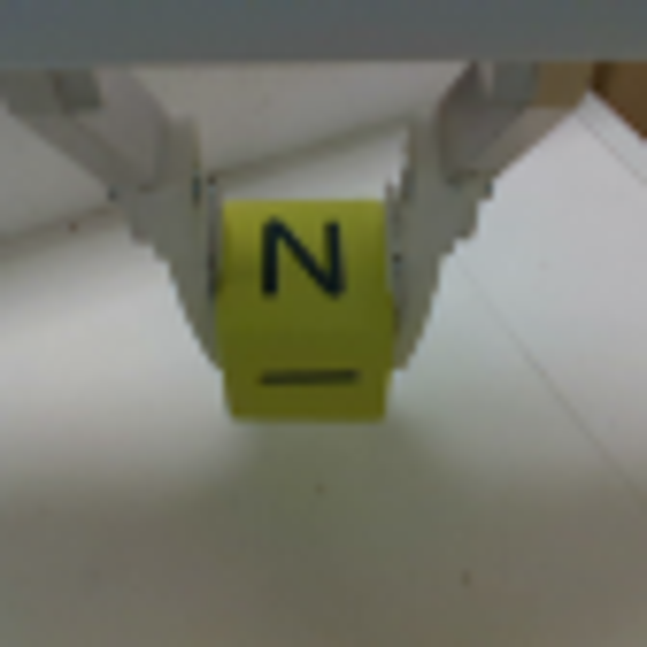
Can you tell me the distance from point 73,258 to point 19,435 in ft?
0.200

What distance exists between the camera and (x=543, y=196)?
10.54 inches

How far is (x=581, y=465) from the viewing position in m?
0.210

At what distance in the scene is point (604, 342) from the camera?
23.3 centimetres

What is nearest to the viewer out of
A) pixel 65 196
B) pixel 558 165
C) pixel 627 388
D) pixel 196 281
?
pixel 196 281

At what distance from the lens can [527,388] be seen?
22.4 cm

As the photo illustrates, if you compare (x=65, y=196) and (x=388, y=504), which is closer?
(x=388, y=504)

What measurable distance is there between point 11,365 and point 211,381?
0.056 meters

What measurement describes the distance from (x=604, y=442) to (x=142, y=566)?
12.1 centimetres

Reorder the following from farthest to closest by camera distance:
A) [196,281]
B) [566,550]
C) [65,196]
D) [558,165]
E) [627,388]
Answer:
[558,165] → [65,196] → [627,388] → [566,550] → [196,281]

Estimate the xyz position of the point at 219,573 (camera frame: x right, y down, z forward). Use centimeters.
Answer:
(-2.6, 5.9, 19.3)

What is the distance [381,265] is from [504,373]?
0.069 m

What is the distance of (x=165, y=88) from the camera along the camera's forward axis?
0.775 ft

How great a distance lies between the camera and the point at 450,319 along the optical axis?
23.8 centimetres

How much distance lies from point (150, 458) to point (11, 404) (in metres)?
0.042

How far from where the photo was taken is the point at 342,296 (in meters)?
0.172

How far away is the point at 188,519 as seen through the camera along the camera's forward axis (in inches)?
7.89

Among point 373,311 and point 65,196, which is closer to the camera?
point 373,311

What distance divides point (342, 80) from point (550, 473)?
0.139 metres

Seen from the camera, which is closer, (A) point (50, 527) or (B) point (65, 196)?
(A) point (50, 527)

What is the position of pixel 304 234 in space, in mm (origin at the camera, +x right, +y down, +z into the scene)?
(-6, -20, 180)

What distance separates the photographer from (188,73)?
23.5 centimetres

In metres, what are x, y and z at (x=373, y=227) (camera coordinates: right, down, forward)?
(0.009, -0.022, 0.180)
